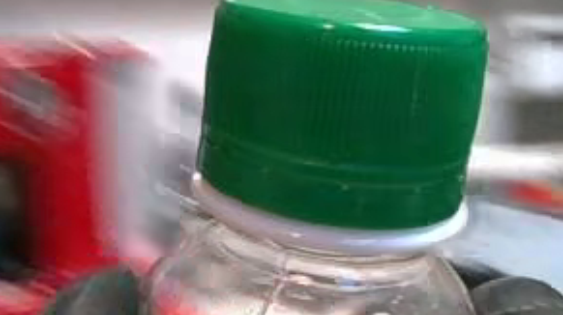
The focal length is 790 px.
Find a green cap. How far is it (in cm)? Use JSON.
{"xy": [343, 99], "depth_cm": 7.0}
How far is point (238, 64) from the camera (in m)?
0.07
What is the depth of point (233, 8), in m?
0.08
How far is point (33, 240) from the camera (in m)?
0.82
